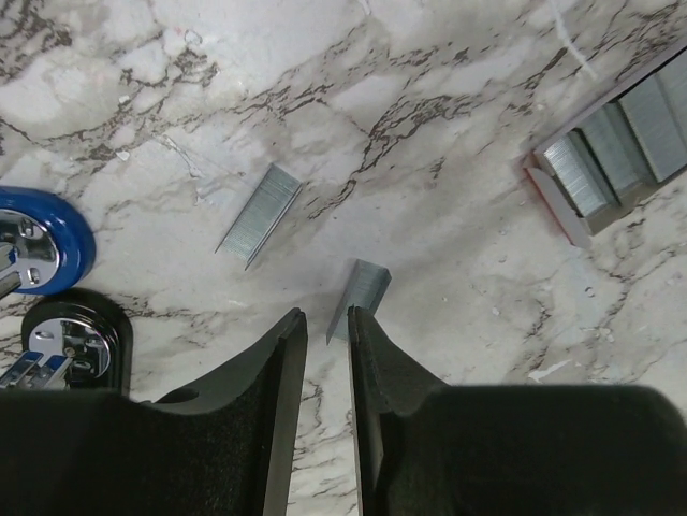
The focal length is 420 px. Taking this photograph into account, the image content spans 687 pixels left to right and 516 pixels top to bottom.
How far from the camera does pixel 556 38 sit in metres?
0.133

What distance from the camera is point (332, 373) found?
0.182m

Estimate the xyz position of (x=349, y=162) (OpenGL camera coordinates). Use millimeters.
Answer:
(1, 34, -144)

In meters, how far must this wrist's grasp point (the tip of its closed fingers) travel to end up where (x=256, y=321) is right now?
0.035

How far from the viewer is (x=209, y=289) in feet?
0.524

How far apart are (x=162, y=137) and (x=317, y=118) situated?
0.050 m

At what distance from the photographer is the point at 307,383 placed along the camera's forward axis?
18.3cm

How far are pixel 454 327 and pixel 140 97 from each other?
14.3 cm

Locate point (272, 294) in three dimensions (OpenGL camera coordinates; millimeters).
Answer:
(-29, -12, -163)

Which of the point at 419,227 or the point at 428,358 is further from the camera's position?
the point at 428,358

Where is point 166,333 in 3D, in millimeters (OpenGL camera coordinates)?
(-72, -28, -166)

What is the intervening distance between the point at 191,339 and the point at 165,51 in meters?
0.104

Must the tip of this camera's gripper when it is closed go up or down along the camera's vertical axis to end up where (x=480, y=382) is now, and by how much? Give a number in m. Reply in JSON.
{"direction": "down", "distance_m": 0.035}

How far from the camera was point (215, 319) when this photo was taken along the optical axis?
0.165m

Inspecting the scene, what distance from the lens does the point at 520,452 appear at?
31 millimetres

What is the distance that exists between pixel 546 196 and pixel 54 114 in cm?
16.7

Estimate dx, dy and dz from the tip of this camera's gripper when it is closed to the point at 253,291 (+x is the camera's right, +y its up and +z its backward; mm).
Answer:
(-29, 8, -13)

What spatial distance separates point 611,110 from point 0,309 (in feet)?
0.753

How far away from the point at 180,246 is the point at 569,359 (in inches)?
6.80

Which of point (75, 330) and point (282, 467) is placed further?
point (75, 330)

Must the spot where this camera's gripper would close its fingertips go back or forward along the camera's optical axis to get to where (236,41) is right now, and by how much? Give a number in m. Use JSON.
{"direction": "back", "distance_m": 0.023}

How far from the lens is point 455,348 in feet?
0.596

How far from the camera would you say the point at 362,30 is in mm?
128

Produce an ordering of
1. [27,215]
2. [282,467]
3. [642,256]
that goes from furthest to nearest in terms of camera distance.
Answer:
[642,256], [27,215], [282,467]

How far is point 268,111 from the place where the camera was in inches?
5.32

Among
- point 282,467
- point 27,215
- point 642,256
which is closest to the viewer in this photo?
point 282,467
